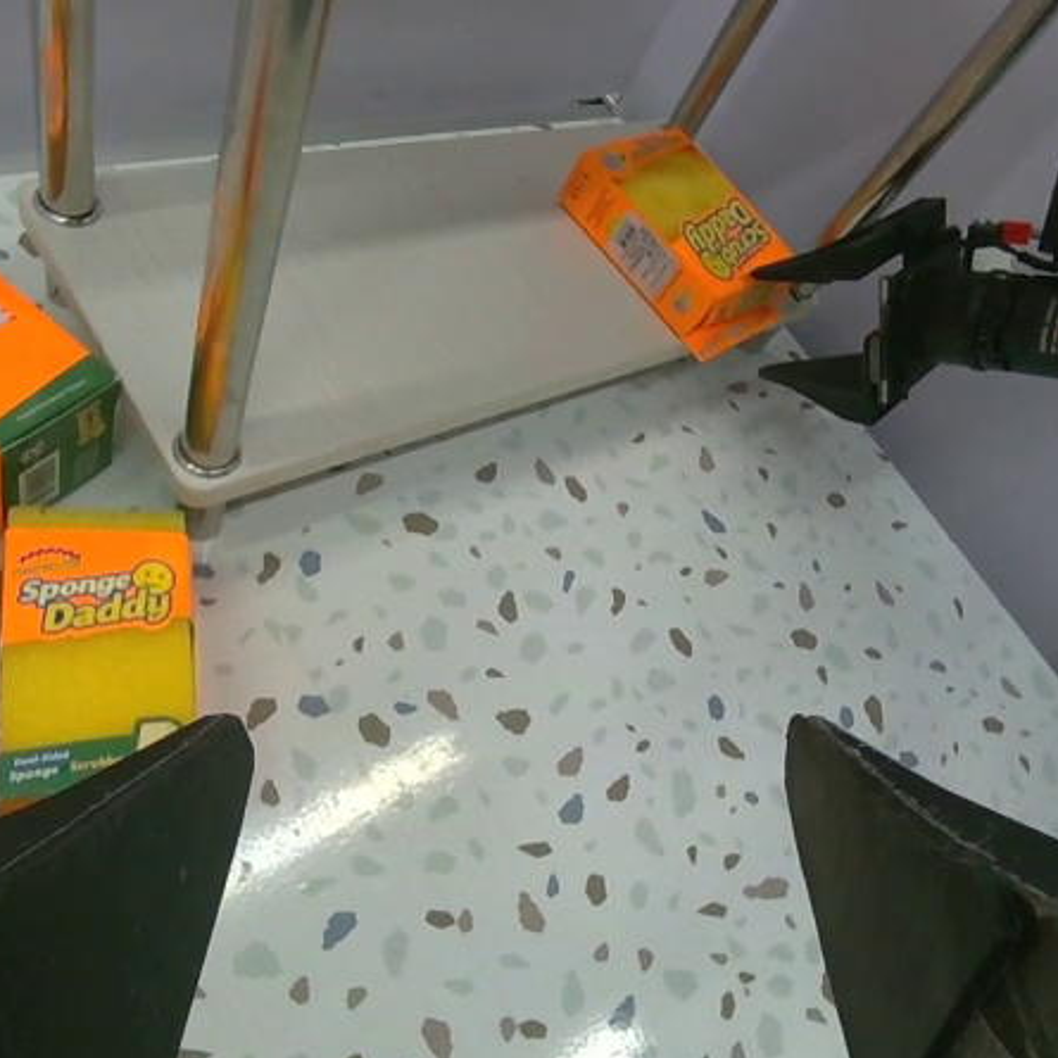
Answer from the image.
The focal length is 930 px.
depth of the orange pack at pixel (x=652, y=200)
Answer in a sentence. -> The depth is 60.3 cm.
Give me a length estimate for the orange pack at pixel (x=652, y=200). Answer in a sentence. -> I make the orange pack at pixel (x=652, y=200) about 16.7 cm.
